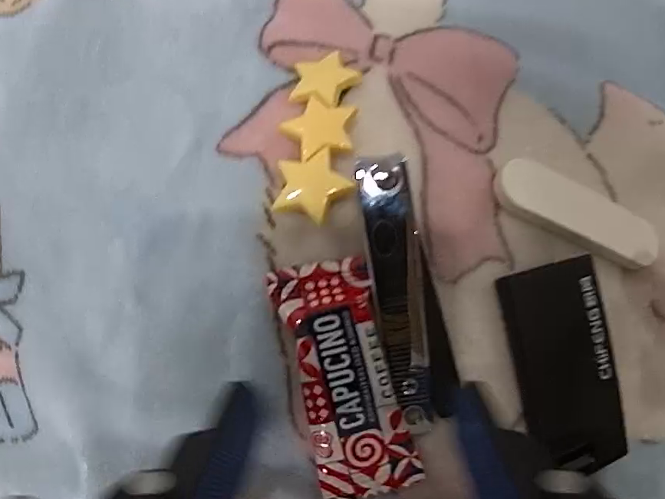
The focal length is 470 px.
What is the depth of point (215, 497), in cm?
7.6
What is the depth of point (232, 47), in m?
0.12
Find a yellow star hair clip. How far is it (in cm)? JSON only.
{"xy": [321, 79], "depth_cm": 12.2}
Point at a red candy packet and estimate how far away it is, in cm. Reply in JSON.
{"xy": [364, 450], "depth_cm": 11.0}
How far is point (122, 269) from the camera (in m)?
0.11
